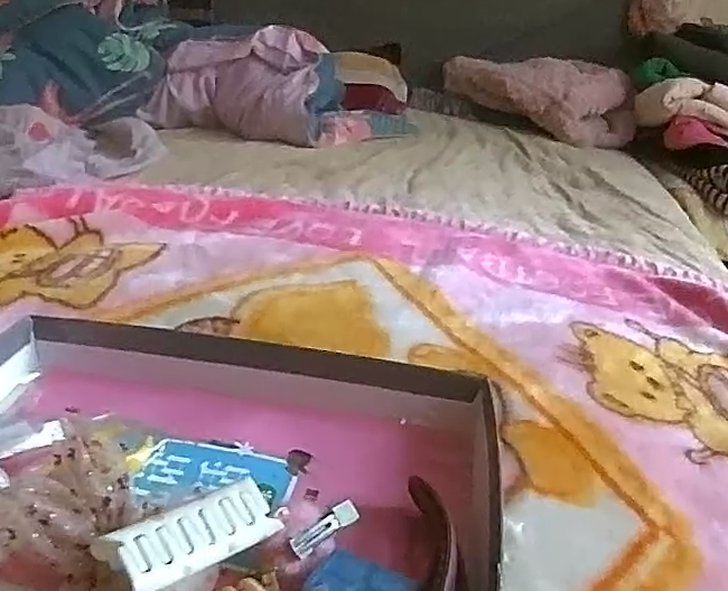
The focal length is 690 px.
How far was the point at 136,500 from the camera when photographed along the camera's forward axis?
0.279m

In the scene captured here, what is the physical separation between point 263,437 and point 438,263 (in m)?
0.344

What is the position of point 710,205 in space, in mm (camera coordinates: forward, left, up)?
(1425, -796, 241)

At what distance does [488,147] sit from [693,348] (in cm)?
88.2

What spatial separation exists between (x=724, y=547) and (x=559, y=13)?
1841 mm

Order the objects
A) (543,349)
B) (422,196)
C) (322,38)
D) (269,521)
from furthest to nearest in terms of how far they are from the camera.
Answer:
(322,38)
(422,196)
(543,349)
(269,521)

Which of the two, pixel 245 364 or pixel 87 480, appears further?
pixel 245 364

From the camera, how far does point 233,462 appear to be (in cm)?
35.0

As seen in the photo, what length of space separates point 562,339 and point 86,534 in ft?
1.368

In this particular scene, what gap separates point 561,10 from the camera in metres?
1.853

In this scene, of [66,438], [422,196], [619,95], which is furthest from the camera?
[619,95]

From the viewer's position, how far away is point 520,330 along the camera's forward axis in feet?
1.838

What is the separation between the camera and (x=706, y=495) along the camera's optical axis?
381 millimetres

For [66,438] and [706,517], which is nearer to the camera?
[66,438]

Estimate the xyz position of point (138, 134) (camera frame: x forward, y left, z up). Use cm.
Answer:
(112.3, 36.9, 28.8)

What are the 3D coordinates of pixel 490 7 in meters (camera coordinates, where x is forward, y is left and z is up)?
(1.888, -0.405, 0.851)

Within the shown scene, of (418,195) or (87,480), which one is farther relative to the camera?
(418,195)

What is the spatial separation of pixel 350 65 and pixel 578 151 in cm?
68.8

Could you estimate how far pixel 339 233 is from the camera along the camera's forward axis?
734 mm

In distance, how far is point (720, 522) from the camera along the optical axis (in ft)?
1.171

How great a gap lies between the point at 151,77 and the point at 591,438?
46.03 inches

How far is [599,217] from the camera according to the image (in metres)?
0.997

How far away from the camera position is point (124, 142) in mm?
1098
